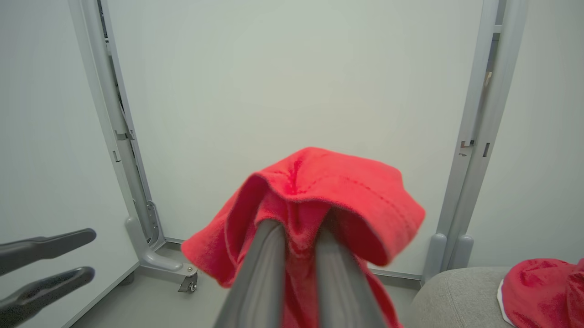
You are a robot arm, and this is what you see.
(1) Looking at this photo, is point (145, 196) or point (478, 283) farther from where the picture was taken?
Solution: Point (145, 196).
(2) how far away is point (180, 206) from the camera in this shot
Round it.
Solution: 80 cm.
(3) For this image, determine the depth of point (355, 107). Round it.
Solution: 56 cm.
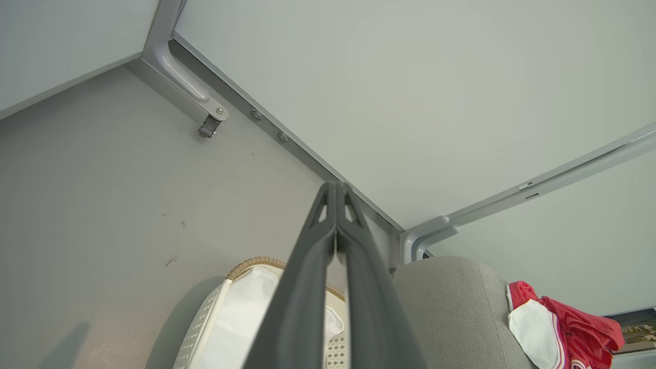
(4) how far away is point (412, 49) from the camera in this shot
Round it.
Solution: 53 cm.
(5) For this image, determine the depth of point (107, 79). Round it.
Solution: 51 cm.
